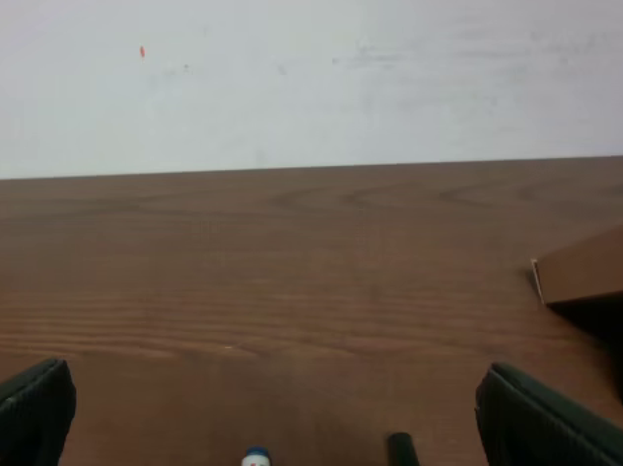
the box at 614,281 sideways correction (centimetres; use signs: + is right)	21.1
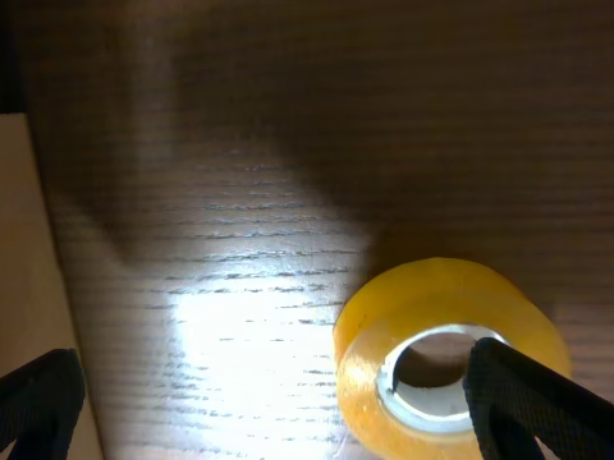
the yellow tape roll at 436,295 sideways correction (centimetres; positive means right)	4.1
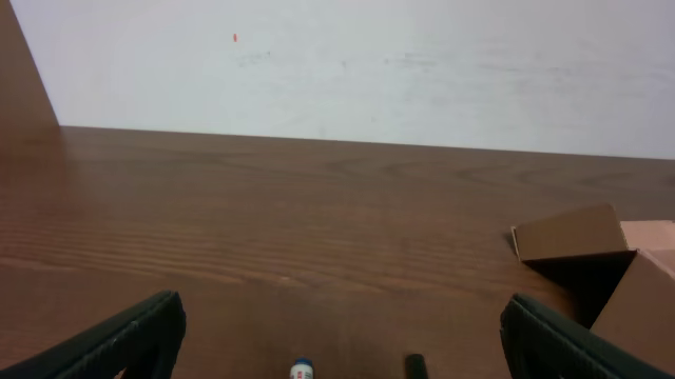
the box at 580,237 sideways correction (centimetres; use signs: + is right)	20.0
